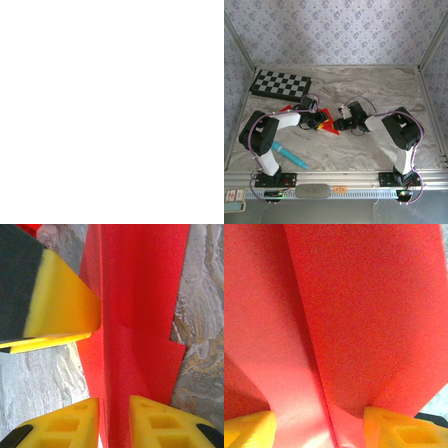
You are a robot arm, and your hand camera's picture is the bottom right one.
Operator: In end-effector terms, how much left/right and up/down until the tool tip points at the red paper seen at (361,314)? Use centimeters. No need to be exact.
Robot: right: 2; up: 5
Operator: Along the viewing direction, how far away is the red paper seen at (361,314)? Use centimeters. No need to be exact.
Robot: 7
